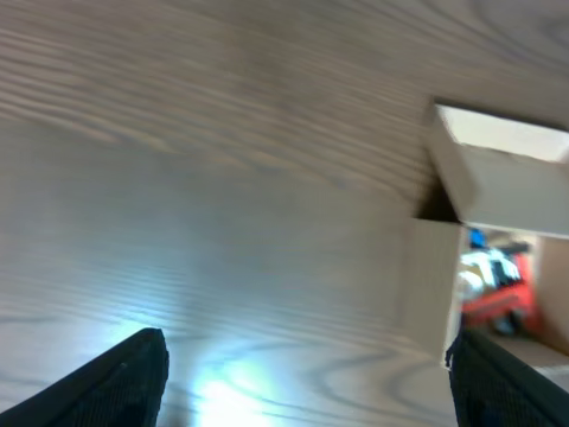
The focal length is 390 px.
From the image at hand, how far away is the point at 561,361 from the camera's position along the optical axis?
1.310 ft

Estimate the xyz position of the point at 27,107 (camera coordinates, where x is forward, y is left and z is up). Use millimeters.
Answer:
(370, 241, 100)

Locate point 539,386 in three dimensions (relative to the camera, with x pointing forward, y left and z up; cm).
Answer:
(6.5, -4.5, -3.0)

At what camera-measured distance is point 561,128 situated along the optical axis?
477 millimetres

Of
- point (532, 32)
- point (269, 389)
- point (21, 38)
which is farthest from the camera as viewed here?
point (532, 32)

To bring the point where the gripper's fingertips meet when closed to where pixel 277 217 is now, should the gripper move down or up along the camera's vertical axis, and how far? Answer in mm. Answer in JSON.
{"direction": "up", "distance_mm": 29}

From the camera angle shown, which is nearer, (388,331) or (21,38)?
(21,38)

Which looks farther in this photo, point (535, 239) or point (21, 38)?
point (535, 239)

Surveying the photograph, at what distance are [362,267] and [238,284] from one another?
5.56 inches

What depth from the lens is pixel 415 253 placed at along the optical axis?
0.43m

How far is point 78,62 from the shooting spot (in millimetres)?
375

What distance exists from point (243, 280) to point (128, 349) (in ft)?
1.10

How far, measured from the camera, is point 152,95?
389 millimetres

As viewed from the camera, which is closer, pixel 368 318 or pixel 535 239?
pixel 368 318

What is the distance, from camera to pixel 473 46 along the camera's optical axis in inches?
17.60

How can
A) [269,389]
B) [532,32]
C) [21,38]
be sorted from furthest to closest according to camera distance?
[532,32] > [269,389] > [21,38]

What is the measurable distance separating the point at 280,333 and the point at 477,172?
28.1 centimetres

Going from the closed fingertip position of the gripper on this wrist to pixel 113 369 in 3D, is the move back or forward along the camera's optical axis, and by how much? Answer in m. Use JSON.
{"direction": "back", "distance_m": 0.018}

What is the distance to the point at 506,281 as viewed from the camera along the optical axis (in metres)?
0.45

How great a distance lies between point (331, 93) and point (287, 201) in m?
0.13

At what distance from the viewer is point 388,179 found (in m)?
0.44

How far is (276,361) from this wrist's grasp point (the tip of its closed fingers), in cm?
36.2

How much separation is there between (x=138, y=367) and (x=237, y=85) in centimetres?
35.7

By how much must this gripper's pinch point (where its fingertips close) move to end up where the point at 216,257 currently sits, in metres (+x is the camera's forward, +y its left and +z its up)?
(0.316, 0.075, -0.013)

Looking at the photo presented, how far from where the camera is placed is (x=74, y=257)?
387 mm

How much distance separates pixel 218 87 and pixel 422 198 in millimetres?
261

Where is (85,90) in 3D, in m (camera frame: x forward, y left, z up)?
(0.378, 0.191, 0.118)
